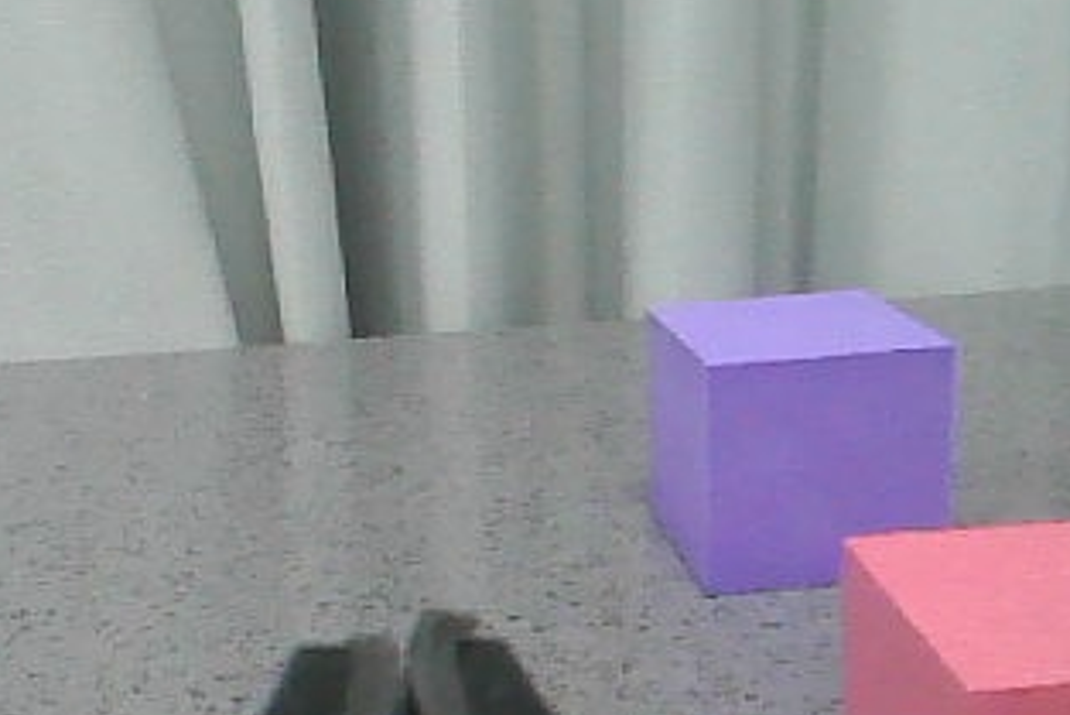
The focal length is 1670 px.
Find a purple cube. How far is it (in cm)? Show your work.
Position in the image: (798, 405)
Edge pixels: (653, 446), (950, 438)
Span in pixels = sqrt((950 - 653)**2 + (446 - 438)**2) = 297 px
Physical span ~ 7.8 cm
Depth = focal length * physical span / span in pixels = 1670 * 7.8 / 297 = 43.9 cm
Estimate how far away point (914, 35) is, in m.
0.669
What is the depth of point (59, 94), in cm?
64.8
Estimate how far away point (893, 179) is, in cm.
68.7
